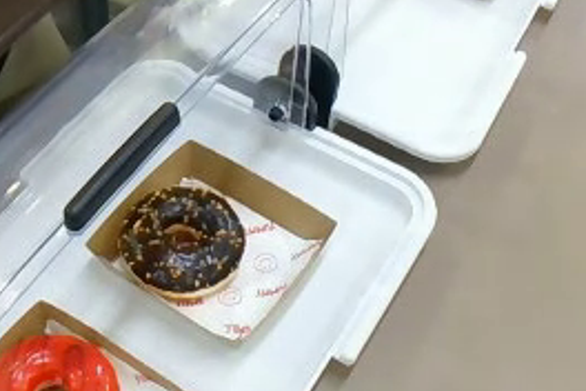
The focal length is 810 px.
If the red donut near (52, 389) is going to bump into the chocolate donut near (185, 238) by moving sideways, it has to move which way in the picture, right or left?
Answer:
right
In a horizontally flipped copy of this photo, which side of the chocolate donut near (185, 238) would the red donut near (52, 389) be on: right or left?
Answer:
right
